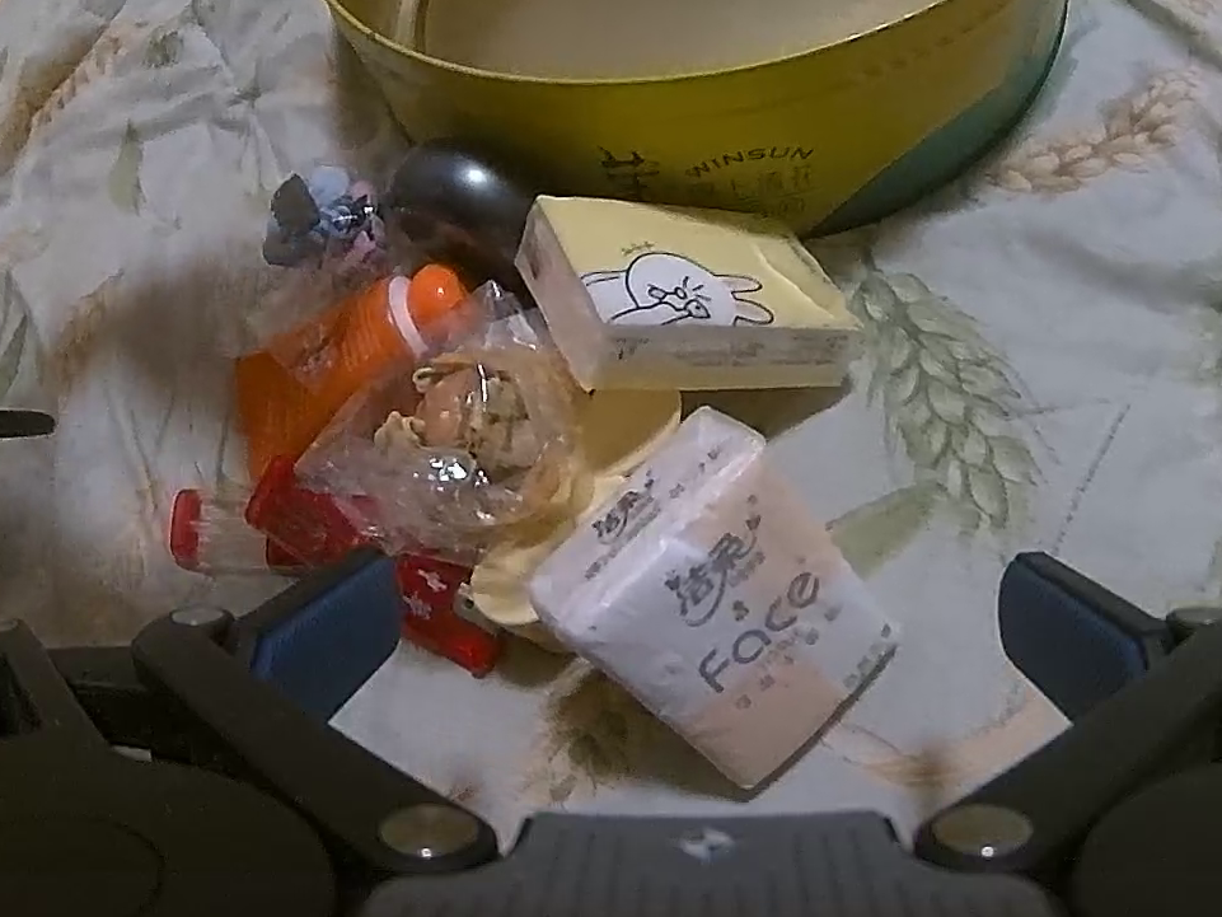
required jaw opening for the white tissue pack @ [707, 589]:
5.2 centimetres
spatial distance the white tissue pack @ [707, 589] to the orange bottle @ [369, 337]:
13.6 centimetres
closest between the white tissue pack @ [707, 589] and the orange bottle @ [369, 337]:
The white tissue pack
